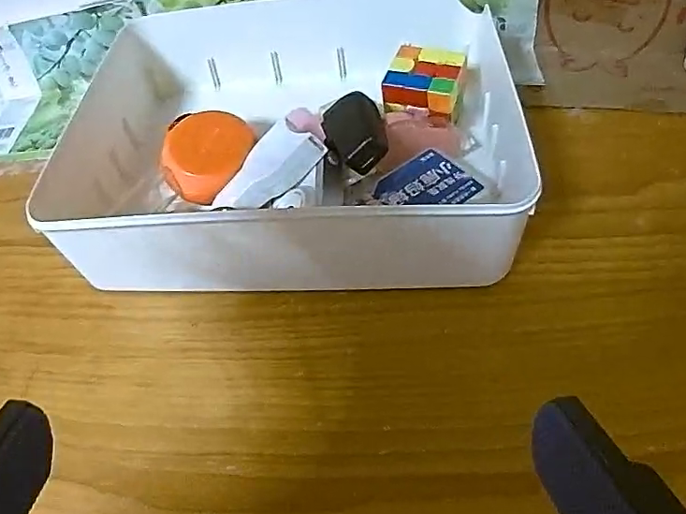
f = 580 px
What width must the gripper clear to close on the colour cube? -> 5.7 centimetres
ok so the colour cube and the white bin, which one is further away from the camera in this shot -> The white bin
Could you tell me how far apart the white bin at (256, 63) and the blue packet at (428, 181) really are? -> 22.0 centimetres
